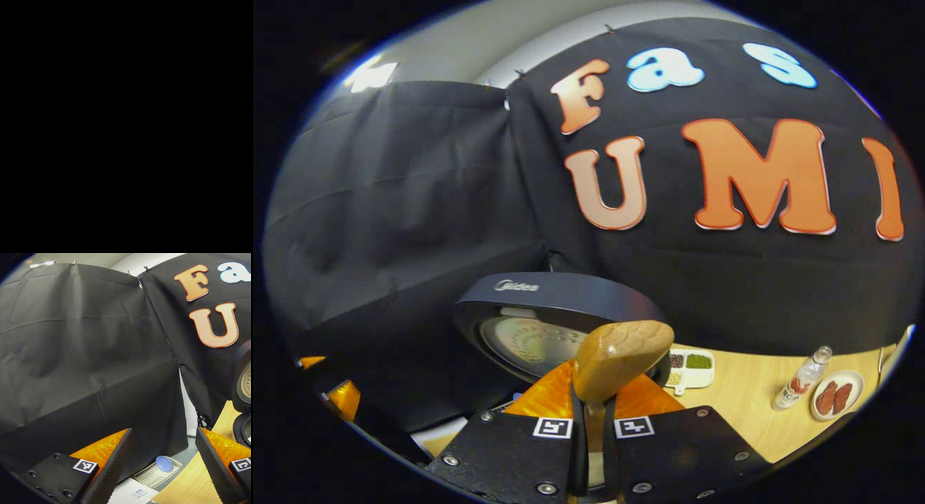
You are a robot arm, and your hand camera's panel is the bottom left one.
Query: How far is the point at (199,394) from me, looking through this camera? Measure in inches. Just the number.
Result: 39.0
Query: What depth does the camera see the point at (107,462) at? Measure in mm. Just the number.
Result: 83
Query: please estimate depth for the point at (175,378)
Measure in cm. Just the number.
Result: 97.0
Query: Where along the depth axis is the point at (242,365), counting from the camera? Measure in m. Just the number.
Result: 0.221
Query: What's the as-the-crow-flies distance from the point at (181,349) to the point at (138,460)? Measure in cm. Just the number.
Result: 99.9
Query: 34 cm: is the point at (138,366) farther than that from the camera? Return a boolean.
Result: true
